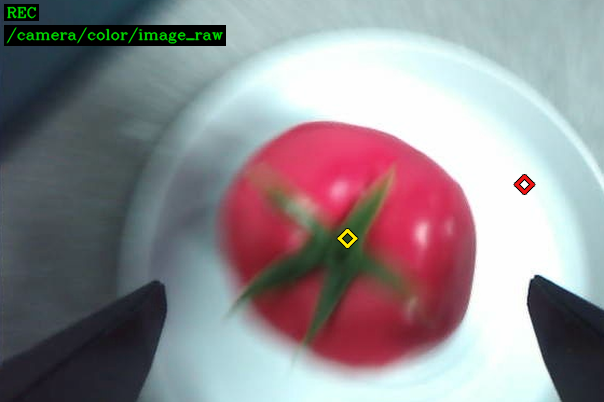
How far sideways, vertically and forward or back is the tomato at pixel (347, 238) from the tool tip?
2 millimeters left, 3 millimeters up and 23 millimeters forward from the fingertips.
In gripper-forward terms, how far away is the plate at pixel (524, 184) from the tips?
Estimated 93 millimeters.
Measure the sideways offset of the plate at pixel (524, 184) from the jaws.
Around 75 millimeters right.
